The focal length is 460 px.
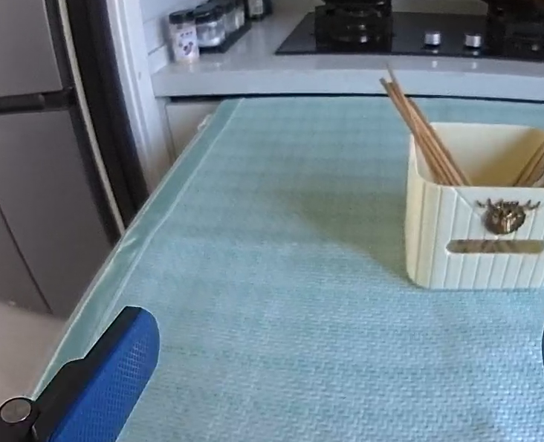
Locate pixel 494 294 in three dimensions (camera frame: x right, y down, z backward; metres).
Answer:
(0.217, 0.077, -0.413)

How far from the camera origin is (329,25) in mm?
983

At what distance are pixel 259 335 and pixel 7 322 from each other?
1.470m

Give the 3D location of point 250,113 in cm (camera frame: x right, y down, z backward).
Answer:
(-4.2, -19.3, -81.5)

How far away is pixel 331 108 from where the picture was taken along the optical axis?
2.603 ft

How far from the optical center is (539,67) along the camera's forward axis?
0.752 m

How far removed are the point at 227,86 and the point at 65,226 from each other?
23.97 inches

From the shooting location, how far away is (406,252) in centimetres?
44.6

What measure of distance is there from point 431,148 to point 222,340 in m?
0.279

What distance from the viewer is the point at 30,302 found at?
57.49 inches

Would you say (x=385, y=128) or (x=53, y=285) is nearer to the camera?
(x=385, y=128)

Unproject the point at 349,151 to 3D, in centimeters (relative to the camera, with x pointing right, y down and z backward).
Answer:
(11.5, -10.4, -67.3)

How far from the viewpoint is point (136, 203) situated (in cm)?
101.4

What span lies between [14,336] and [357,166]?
141.5cm

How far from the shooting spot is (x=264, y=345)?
0.409 meters

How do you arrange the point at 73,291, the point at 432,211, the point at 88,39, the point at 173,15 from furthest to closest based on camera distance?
1. the point at 73,291
2. the point at 173,15
3. the point at 88,39
4. the point at 432,211

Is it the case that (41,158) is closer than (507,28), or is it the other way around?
(507,28)

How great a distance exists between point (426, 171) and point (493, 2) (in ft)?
2.269

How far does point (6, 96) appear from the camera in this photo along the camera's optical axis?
0.953m

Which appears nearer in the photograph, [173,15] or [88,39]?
[88,39]

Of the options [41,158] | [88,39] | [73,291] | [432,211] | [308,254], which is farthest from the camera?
[73,291]

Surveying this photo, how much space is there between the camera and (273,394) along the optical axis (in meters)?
0.366

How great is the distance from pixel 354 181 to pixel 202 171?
225mm
